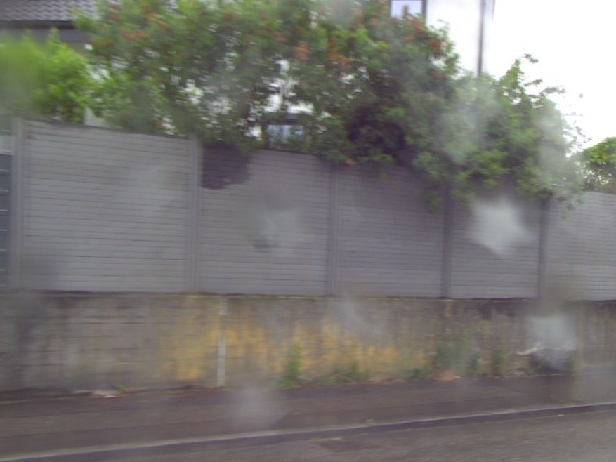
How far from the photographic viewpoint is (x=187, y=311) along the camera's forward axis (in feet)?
26.9

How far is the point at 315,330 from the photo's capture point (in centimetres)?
891

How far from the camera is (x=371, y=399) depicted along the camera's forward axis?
909cm

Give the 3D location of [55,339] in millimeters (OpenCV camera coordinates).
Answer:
(-2715, 1134, 7558)

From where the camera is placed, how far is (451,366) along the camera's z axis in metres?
9.74

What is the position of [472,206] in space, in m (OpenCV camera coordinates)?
(2.46, -0.36, 10.28)

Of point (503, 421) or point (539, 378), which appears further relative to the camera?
point (539, 378)

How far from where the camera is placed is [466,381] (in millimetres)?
9434

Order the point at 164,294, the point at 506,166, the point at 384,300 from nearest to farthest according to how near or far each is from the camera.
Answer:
the point at 164,294 < the point at 384,300 < the point at 506,166

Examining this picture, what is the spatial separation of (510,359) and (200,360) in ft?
16.1

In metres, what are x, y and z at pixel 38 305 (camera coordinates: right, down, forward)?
(-2.85, 0.76, 7.49)

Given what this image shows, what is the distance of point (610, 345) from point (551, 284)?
1632mm

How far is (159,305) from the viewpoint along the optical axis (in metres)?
8.08

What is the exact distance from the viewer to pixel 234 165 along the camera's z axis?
8675 millimetres

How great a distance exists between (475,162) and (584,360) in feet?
13.4

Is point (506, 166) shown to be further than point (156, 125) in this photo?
Yes

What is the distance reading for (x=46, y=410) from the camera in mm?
7232

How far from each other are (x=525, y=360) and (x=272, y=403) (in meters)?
4.55

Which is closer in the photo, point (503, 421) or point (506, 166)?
point (503, 421)

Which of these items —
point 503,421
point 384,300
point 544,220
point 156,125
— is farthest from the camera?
point 544,220

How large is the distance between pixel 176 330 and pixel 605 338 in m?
7.35

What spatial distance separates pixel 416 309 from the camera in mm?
9695

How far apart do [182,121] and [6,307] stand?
9.19 ft
